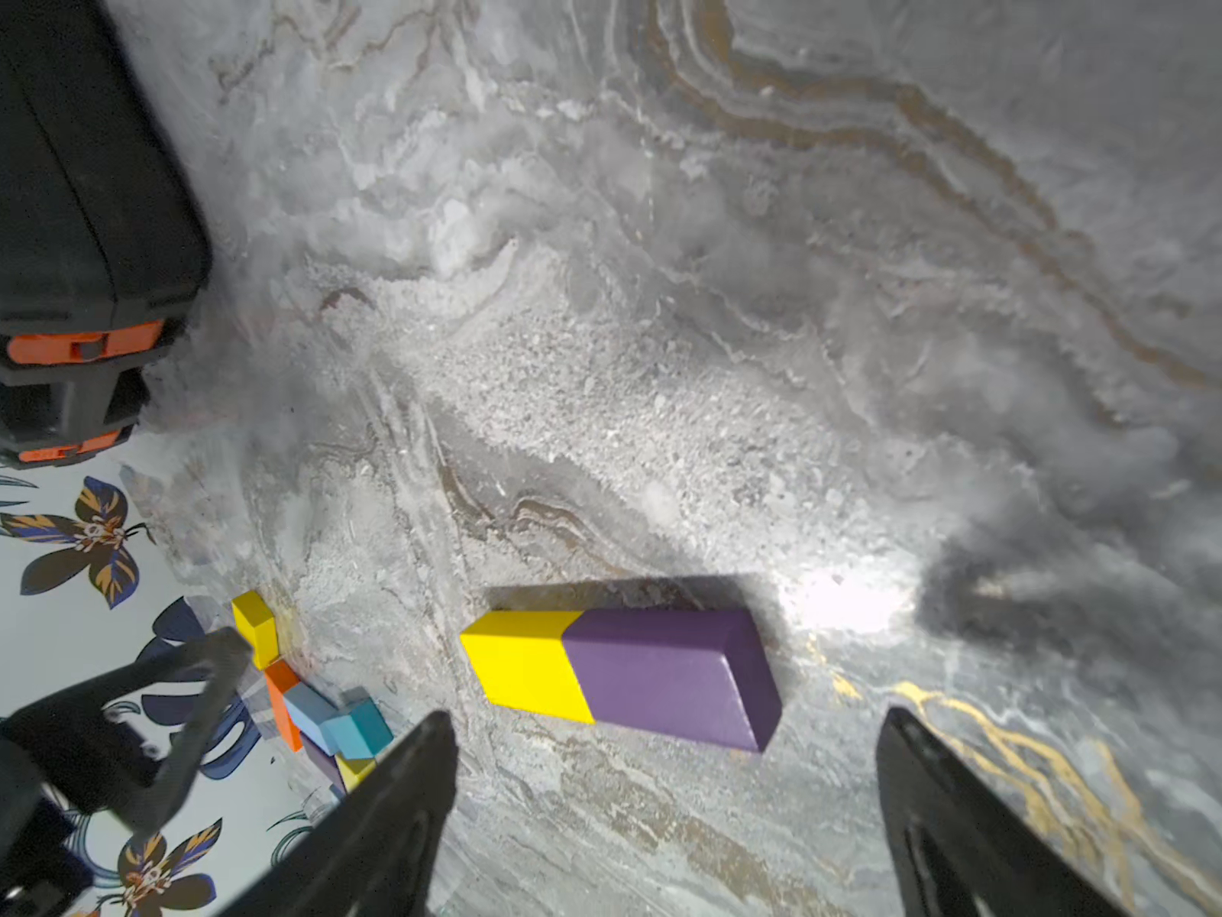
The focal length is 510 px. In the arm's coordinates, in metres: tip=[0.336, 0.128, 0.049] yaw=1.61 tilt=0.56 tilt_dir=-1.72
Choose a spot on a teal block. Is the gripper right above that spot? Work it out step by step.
Teal block: at (360, 733)
Where the gripper would land: (770, 602)
Error right in the image: about -0.250 m
Error up in the image: about -0.183 m
Image right, in the arm's axes = (cos(yaw), sin(yaw)) = (cos(1.61), sin(1.61)) = (-0.039, 0.999)
Image up, in the arm's axes = (-sin(yaw), cos(yaw)) = (-0.999, -0.039)
Move = error right * image right + error up * image up = -0.250 * (-0.039, 0.999) + (-0.183) * (-0.999, -0.039) = (0.193, -0.243) m
Target = tip + move = (0.336, 0.128) + (0.193, -0.243) = (0.529, -0.115) m
Distance to move = sqrt(0.193^2 + (-0.243)^2) = 0.310 m
Lined up (within 0.02 m)? 0.310 >= 0.02, so no
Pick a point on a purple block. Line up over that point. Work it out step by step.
Purple block: at (671, 670)
Where the gripper would land: (770, 602)
Error right in the image: about -0.020 m
Error up in the image: about -0.016 m
Image right, in the arm's axes = (cos(yaw), sin(yaw)) = (cos(1.61), sin(1.61)) = (-0.039, 0.999)
Image up, in the arm's axes = (-sin(yaw), cos(yaw)) = (-0.999, -0.039)
Move = error right * image right + error up * image up = -0.020 * (-0.039, 0.999) + (-0.016) * (-0.999, -0.039) = (0.017, -0.019) m
Target = tip + move = (0.336, 0.128) + (0.017, -0.019) = (0.353, 0.109) m
Distance to move = sqrt(0.017^2 + (-0.019)^2) = 0.025 m
Already lined up (within 0.02 m)? 0.025 >= 0.02, so no
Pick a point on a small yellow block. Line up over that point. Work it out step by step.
Small yellow block: at (253, 616)
Where the gripper would land: (770, 602)
Error right in the image: about -0.390 m
Error up in the image: about -0.162 m
Image right, in the arm's axes = (cos(yaw), sin(yaw)) = (cos(1.61), sin(1.61)) = (-0.039, 0.999)
Image up, in the arm's axes = (-sin(yaw), cos(yaw)) = (-0.999, -0.039)
Move = error right * image right + error up * image up = -0.390 * (-0.039, 0.999) + (-0.162) * (-0.999, -0.039) = (0.177, -0.383) m
Target = tip + move = (0.336, 0.128) + (0.177, -0.383) = (0.513, -0.255) m
Distance to move = sqrt(0.177^2 + (-0.383)^2) = 0.422 m
Already lined up (within 0.02 m)? 0.422 >= 0.02, so no
